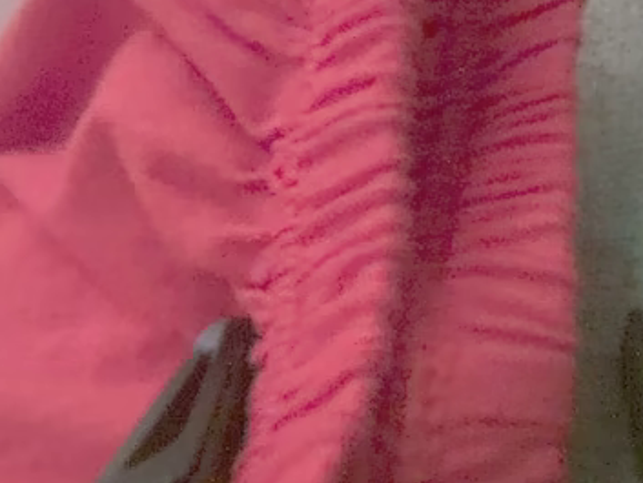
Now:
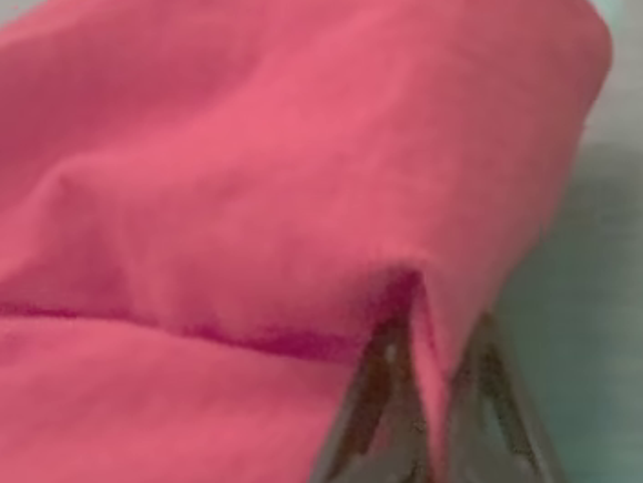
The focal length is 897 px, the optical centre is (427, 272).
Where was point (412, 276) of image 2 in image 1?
moved
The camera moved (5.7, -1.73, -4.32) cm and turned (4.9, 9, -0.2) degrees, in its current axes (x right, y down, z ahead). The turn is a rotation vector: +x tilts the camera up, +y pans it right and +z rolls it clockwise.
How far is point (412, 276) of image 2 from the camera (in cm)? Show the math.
Same point in image 1: it moved, so can't triangulate
Depth ≈ 9.1 cm
